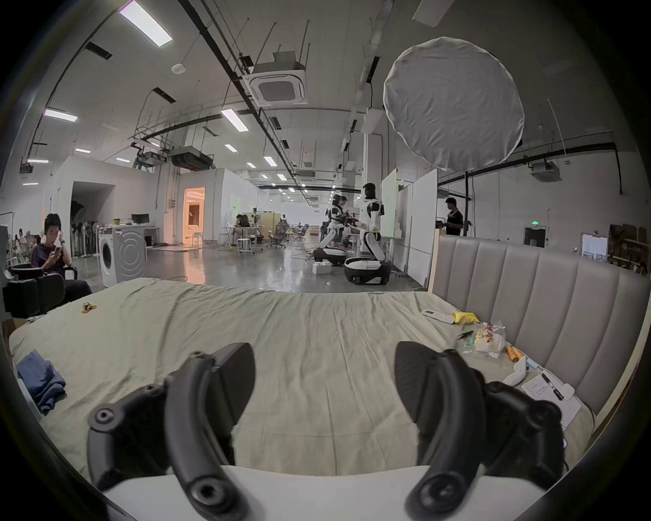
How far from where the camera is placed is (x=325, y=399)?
0.333 m

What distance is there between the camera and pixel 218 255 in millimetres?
4873

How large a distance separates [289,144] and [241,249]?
4.872 m

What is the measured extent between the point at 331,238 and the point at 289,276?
1.338 m

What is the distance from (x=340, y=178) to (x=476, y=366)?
7849mm

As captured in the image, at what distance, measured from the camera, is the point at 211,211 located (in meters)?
6.180

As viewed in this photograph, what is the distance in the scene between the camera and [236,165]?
267.44 inches

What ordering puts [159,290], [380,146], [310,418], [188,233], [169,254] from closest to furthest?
[310,418], [159,290], [169,254], [380,146], [188,233]

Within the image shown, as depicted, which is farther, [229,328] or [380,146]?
[380,146]

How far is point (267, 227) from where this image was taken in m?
6.815

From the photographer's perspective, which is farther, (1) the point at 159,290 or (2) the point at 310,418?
(1) the point at 159,290

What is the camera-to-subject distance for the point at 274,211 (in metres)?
7.300

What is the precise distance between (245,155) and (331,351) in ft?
27.802

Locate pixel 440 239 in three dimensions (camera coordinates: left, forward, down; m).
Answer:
(-0.650, 0.966, -0.118)

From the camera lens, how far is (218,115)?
139.63 inches

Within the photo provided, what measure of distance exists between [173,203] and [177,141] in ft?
8.025

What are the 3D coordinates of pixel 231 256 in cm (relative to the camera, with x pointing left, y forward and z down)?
(253.6, 478.4, -10.4)

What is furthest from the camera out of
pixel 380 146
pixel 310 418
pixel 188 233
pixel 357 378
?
pixel 188 233

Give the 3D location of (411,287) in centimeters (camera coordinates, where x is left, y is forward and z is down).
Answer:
(-133.0, 278.5, 40.8)

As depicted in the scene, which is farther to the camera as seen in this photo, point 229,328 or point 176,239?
point 176,239

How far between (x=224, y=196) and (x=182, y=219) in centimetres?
189.8

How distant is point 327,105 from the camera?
4.907 m

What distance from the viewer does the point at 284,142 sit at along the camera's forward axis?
682.1cm
